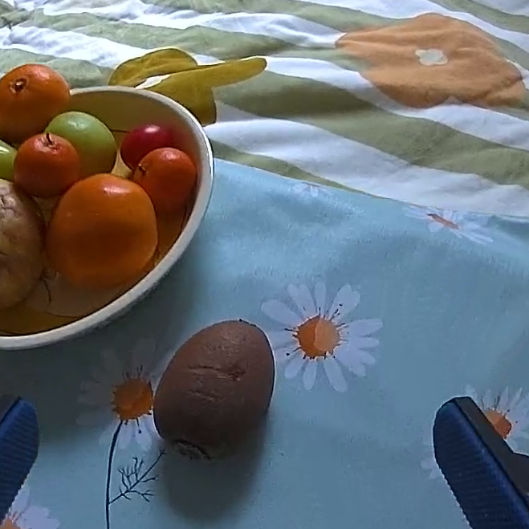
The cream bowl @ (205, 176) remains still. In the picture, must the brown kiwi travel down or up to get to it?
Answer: Up
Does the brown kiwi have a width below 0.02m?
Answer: Nope
